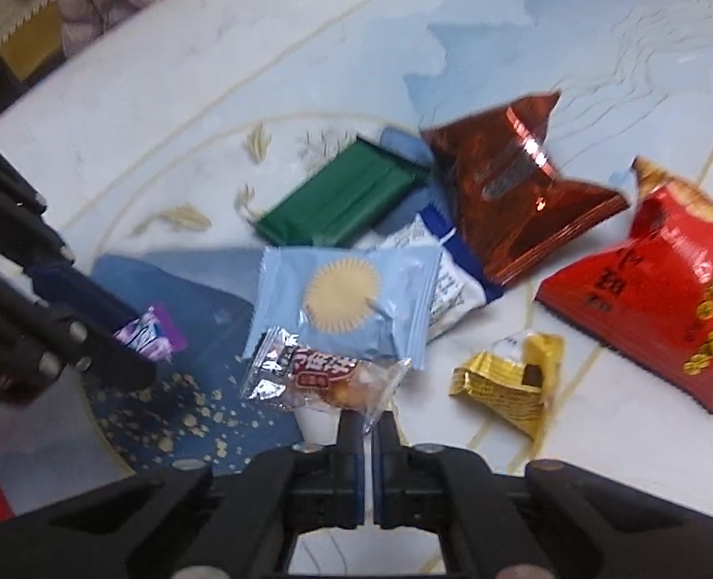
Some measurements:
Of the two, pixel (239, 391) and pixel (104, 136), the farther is pixel (104, 136).
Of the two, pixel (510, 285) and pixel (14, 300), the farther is pixel (510, 285).
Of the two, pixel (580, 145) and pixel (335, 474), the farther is pixel (580, 145).
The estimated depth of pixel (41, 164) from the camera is 36.1 cm.
